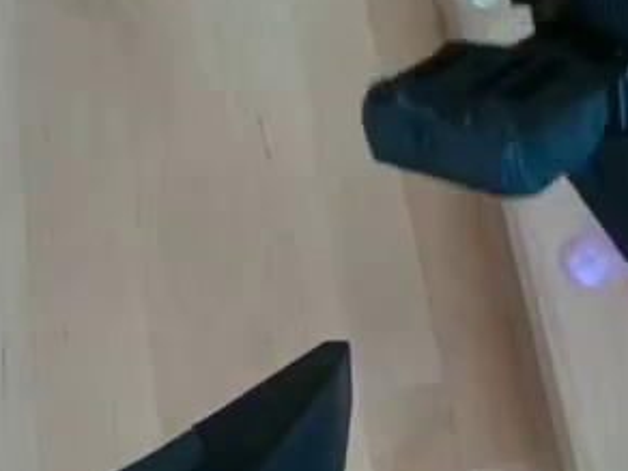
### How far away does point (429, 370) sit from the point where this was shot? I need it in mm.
357 millimetres

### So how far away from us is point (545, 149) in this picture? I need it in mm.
146 millimetres

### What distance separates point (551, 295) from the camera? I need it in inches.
13 inches

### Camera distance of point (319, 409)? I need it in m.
0.09 metres

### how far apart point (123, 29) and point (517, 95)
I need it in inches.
11 inches

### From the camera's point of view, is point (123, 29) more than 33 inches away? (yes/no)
no

